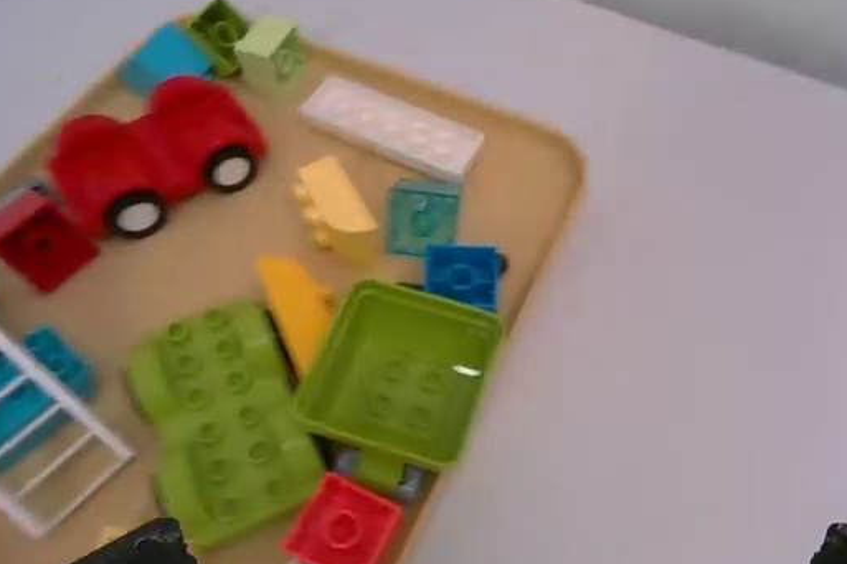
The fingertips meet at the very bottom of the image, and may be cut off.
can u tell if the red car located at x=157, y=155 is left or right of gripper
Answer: Left.
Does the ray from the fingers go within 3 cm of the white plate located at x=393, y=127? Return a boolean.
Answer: False
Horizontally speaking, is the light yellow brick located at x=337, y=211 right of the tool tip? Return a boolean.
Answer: False
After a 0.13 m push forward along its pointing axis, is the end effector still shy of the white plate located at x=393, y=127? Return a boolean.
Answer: True
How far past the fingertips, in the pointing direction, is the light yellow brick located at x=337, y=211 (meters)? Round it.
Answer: 0.21 m.
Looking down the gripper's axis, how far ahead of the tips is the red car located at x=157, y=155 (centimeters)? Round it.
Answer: 25 cm.
